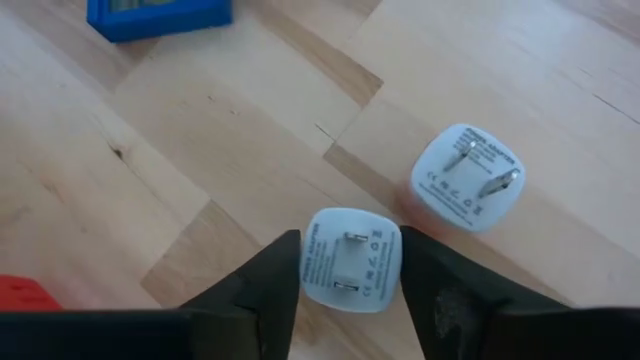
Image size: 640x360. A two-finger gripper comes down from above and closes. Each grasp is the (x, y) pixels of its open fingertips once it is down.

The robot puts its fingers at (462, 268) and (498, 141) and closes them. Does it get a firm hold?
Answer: Yes

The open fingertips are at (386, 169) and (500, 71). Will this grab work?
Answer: No

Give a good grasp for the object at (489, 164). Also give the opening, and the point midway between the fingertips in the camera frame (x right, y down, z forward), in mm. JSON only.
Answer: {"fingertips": [[390, 146], [500, 237]], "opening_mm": 53, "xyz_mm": [46, 3, 123]}

